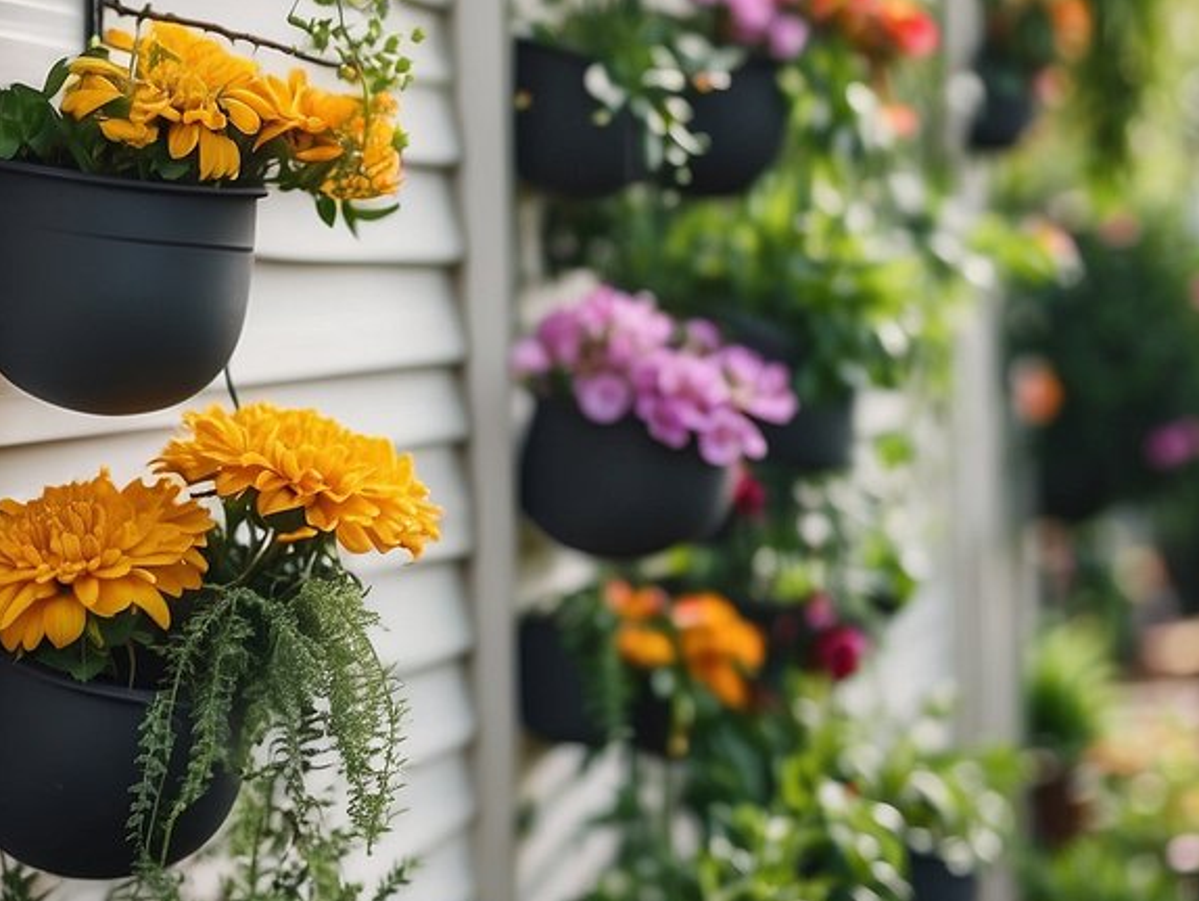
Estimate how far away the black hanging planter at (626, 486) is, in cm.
187.0
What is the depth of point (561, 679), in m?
1.963
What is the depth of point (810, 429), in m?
2.256
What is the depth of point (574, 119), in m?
1.924
